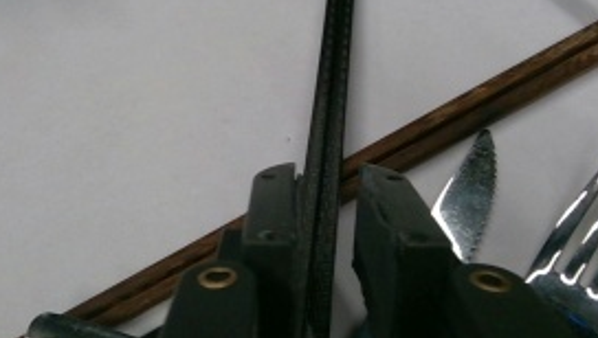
Prompt: Say the depth of the knife @ (469, 192). In cm, please. Roughly is fine. Number only.
Response: 13

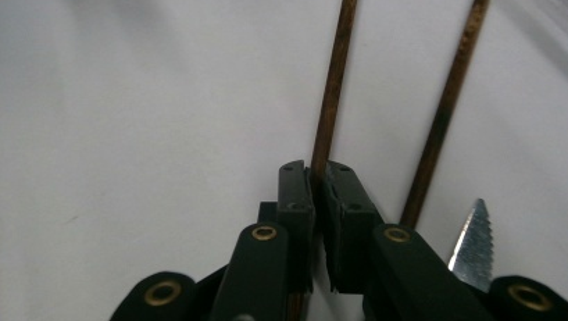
Prompt: Say the depth of the serrated knife @ (472, 239). In cm, please. Roughly is fine. Number only.
Response: 10

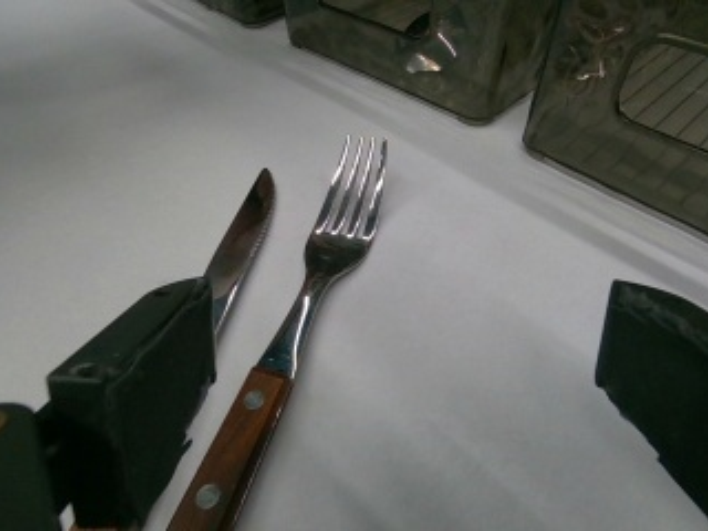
Prompt: Say the depth of the surface at (277, 496). In cm, please. Roughly is fine. Number only.
Response: 13

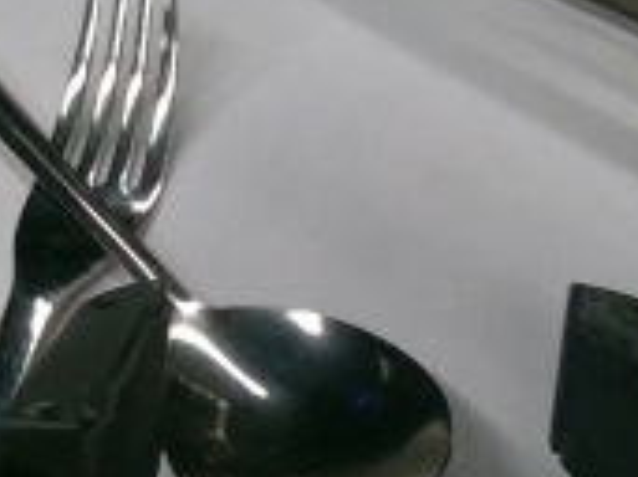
Prompt: Say the depth of the surface at (360, 102). In cm, please. Roughly is fine. Number only.
Response: 16

